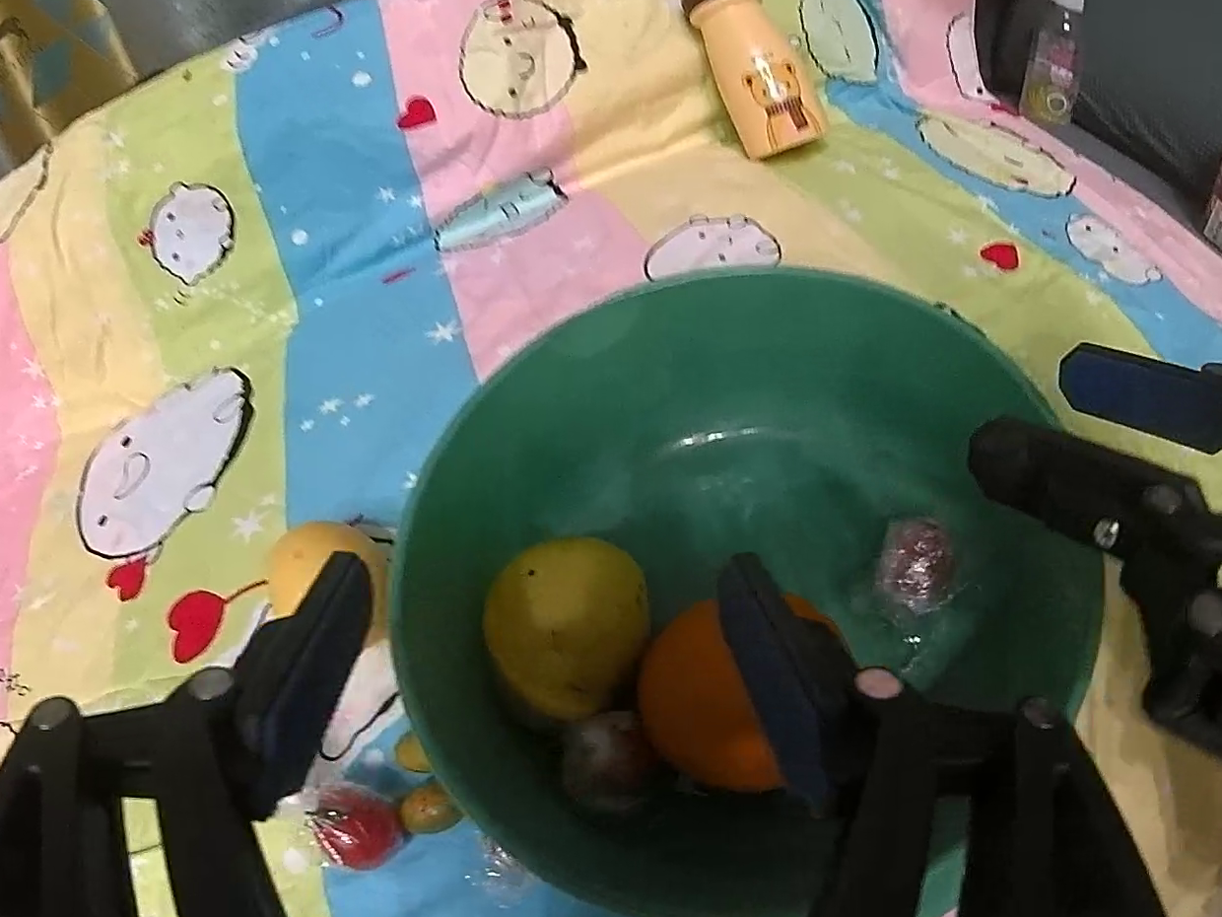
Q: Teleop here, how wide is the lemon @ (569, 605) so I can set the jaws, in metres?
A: 0.052
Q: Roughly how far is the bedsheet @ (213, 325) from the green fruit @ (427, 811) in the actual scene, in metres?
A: 0.391
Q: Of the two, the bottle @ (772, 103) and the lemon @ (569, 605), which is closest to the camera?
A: lemon
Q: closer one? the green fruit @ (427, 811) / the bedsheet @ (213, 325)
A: green fruit
